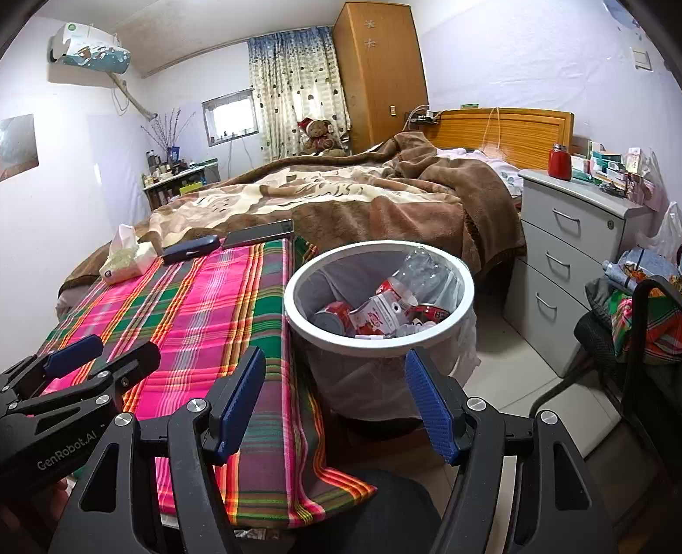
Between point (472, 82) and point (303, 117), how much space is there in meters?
1.74

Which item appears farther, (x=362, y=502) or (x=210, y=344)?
(x=210, y=344)

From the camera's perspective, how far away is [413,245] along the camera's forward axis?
0.41 metres

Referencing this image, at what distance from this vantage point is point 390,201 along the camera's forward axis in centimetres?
77.4

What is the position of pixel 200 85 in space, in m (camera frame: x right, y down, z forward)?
(-1.445, -2.029, 1.994)

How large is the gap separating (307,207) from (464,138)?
48.11 inches

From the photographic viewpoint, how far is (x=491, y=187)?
2.335 ft

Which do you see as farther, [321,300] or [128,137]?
[128,137]

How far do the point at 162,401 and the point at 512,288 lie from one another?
102.0 cm

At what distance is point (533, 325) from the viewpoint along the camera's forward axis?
0.74 meters

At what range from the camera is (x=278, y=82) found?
6.969 ft

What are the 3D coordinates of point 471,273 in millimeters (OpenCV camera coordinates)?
(389, -14, 738)

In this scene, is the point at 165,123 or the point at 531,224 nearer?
the point at 531,224

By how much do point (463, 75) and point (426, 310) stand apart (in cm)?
178.1

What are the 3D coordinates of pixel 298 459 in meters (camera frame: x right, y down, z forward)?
(-0.032, 0.142, 0.173)

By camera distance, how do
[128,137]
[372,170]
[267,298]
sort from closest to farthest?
[267,298], [372,170], [128,137]

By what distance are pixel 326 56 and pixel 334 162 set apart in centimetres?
158.1

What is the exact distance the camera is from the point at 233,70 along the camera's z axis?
2.00 meters

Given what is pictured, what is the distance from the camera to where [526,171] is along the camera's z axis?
2.086 ft

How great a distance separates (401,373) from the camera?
0.25 metres

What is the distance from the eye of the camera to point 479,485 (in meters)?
0.04

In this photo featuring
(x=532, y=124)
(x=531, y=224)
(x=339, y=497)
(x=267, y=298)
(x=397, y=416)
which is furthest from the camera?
(x=532, y=124)

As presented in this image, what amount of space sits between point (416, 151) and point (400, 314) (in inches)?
49.47
